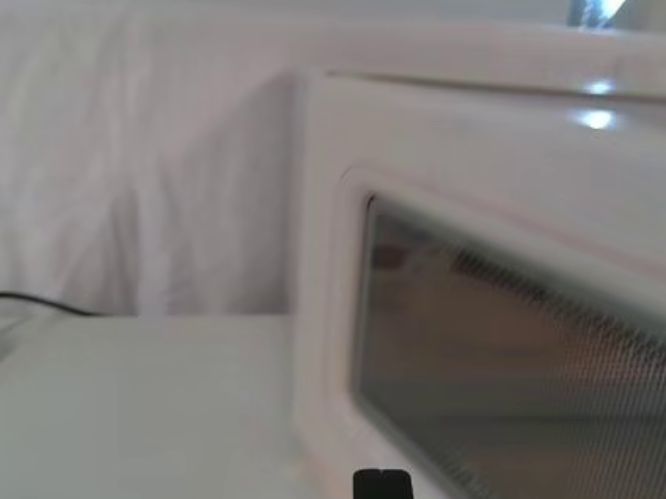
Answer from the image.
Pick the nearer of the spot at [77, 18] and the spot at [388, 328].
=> That's the spot at [388, 328].
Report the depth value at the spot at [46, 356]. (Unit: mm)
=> Somewhere near 531 mm.
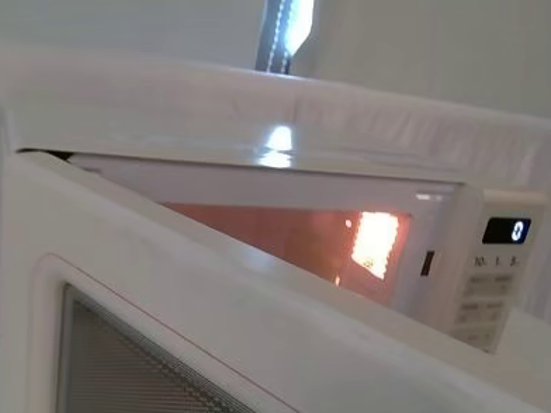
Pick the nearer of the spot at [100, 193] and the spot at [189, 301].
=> That's the spot at [189, 301].
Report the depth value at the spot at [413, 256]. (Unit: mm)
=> Somewhere near 452 mm.
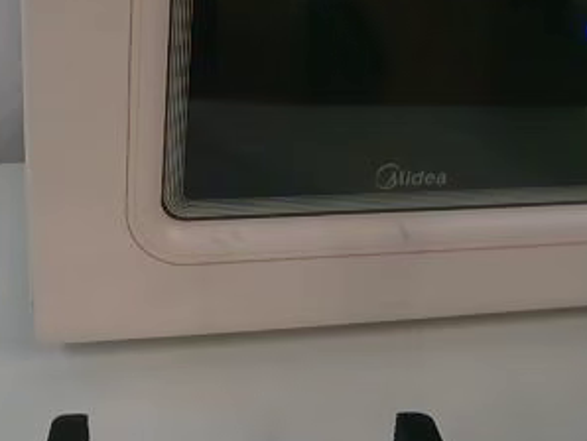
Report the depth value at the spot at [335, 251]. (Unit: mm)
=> Somewhere near 358 mm.
